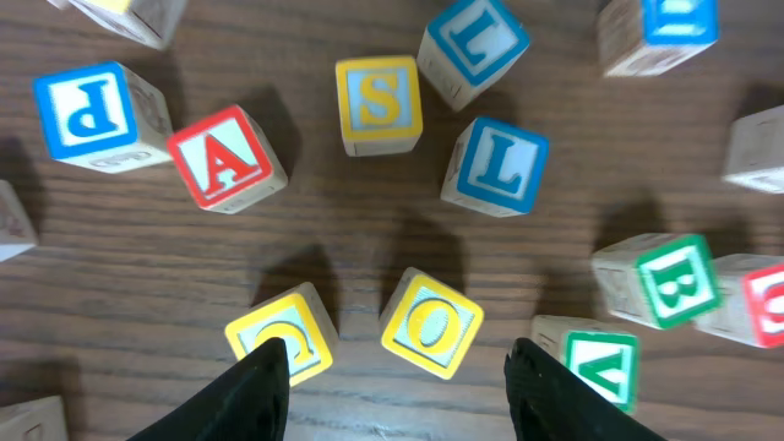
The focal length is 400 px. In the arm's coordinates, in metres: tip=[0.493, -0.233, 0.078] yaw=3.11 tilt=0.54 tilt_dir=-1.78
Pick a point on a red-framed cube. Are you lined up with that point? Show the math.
Red-framed cube: pixel (233, 173)
Where the gripper would land: (375, 317)
Gap right in the image: about -0.052 m
Gap up in the image: about 0.053 m
Image right, in the arm's axes = (cos(yaw), sin(yaw)) = (cos(3.11), sin(3.11)) = (-1.000, 0.032)
Image up, in the arm's axes = (-sin(yaw), cos(yaw)) = (-0.032, -1.000)
Move = gap right * image right + gap up * image up = -0.052 * (-1.000, 0.032) + 0.053 * (-0.032, -1.000) = (0.050, -0.055) m
Goal = tip + move = (0.493, -0.233) + (0.050, -0.055) = (0.543, -0.288) m
Distance to move = sqrt(0.050^2 + (-0.055)^2) = 0.074 m
Lined up (within 0.02 m)? 0.074 >= 0.02, so no
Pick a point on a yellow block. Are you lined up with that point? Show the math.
Yellow block: pixel (431, 317)
Where the gripper would land: (375, 317)
Gap right in the image: about 0.019 m
Gap up in the image: about 0.003 m
Image right, in the arm's axes = (cos(yaw), sin(yaw)) = (cos(3.11), sin(3.11)) = (-1.000, 0.032)
Image up, in the arm's axes = (-sin(yaw), cos(yaw)) = (-0.032, -1.000)
Move = gap right * image right + gap up * image up = 0.019 * (-1.000, 0.032) + 0.003 * (-0.032, -1.000) = (-0.019, -0.002) m
Goal = tip + move = (0.493, -0.233) + (-0.019, -0.002) = (0.474, -0.235) m
Distance to move = sqrt((-0.019)^2 + (-0.002)^2) = 0.019 m
Lined up (within 0.02 m)? 0.019 < 0.02, so yes
